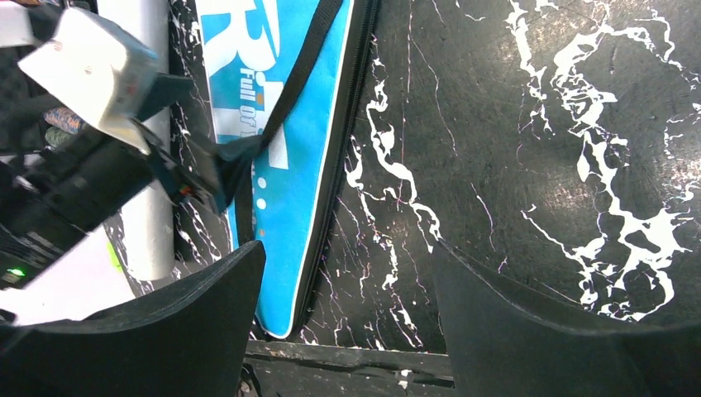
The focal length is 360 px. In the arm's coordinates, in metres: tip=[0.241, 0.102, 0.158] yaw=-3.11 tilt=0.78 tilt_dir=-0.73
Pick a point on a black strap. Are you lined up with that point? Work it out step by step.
Black strap: at (244, 222)
Where the gripper would land if it went straight down: (467, 173)
Error right in the picture ≈ -0.234 m
Error up in the picture ≈ -0.091 m
Picture right, in the arm's axes = (cos(yaw), sin(yaw)) = (cos(-3.11), sin(-3.11)) = (-1.000, -0.032)
Picture up, in the arm's axes = (-sin(yaw), cos(yaw)) = (0.032, -1.000)
Move = error right * picture right + error up * picture up = -0.234 * (-1.000, -0.032) + (-0.091) * (0.032, -1.000) = (0.231, 0.098) m
New position = tip + move = (0.241, 0.102) + (0.231, 0.098) = (0.472, 0.200) m
Length of the move = sqrt(0.231^2 + 0.098^2) = 0.251 m
Lined up (within 0.02 m)? 0.251 >= 0.02, so no
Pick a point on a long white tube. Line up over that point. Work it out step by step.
Long white tube: at (140, 16)
Where the gripper would land if it went straight down: (467, 173)
Error right in the picture ≈ -0.345 m
Error up in the picture ≈ 0.125 m
Picture right, in the arm's axes = (cos(yaw), sin(yaw)) = (cos(-3.11), sin(-3.11)) = (-1.000, -0.032)
Picture up, in the arm's axes = (-sin(yaw), cos(yaw)) = (0.032, -1.000)
Move = error right * picture right + error up * picture up = -0.345 * (-1.000, -0.032) + 0.125 * (0.032, -1.000) = (0.349, -0.114) m
New position = tip + move = (0.241, 0.102) + (0.349, -0.114) = (0.590, -0.012) m
Length of the move = sqrt(0.349^2 + (-0.114)^2) = 0.367 m
Lined up before moving (within 0.02 m)? 0.367 >= 0.02, so no
